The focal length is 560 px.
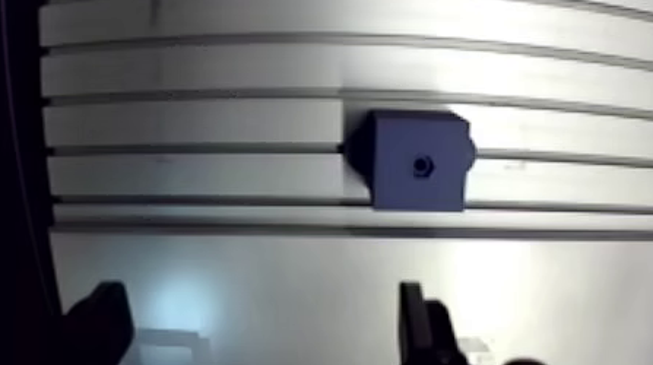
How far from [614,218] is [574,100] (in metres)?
0.132

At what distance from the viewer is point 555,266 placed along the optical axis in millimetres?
518

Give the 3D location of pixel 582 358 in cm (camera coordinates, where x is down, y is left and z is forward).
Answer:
(18.9, -27.8, 54.3)

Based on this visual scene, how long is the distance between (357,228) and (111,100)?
0.264 meters

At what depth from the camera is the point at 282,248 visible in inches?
20.38

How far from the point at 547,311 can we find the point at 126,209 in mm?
434

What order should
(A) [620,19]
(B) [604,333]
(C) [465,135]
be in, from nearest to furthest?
(C) [465,135] → (A) [620,19] → (B) [604,333]

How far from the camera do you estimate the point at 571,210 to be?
20.33 inches

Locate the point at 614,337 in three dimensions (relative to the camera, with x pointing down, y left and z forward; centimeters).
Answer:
(16.6, -31.4, 53.6)

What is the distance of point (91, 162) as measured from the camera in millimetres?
512

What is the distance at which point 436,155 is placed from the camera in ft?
1.422

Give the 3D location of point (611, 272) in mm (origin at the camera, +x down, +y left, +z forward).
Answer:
(89, -293, 518)

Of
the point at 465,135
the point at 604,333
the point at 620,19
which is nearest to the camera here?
the point at 465,135

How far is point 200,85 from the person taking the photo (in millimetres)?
493

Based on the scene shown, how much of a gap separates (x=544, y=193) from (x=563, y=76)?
0.114m

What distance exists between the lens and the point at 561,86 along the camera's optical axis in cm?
48.7

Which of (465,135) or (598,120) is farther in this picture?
(598,120)

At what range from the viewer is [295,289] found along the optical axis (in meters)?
0.527

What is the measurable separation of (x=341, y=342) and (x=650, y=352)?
14.08 inches

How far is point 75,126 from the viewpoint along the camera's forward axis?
503 mm

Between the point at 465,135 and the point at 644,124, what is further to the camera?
the point at 644,124

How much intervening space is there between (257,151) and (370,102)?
0.363 feet

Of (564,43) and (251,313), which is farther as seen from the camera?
(251,313)
